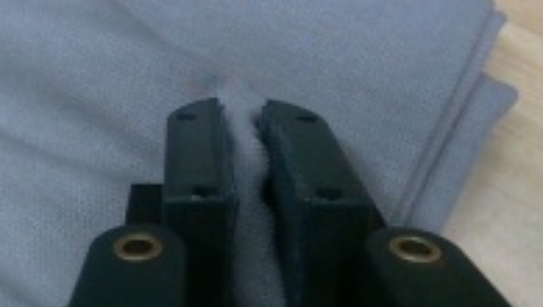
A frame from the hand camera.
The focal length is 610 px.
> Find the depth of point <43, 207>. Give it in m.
0.089
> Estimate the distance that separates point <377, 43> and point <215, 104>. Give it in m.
0.032
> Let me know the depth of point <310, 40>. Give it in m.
0.110
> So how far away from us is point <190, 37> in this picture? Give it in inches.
4.3
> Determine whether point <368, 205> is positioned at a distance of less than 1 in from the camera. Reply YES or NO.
NO
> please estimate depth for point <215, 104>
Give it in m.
0.097
